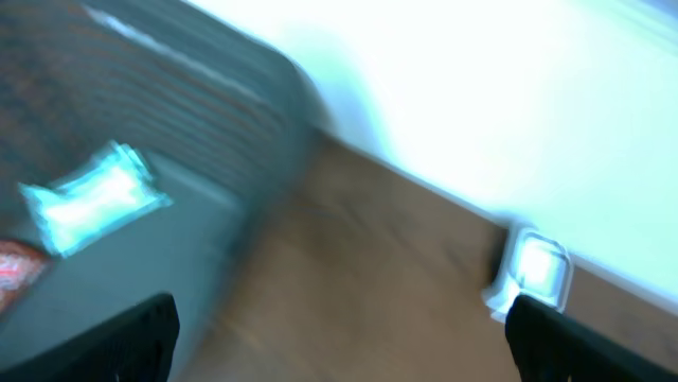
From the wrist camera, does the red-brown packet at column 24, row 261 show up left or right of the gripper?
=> Left.
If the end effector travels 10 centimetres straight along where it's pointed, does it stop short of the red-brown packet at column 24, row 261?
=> Yes.
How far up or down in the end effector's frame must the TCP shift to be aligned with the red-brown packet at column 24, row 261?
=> Down 16.2 centimetres.
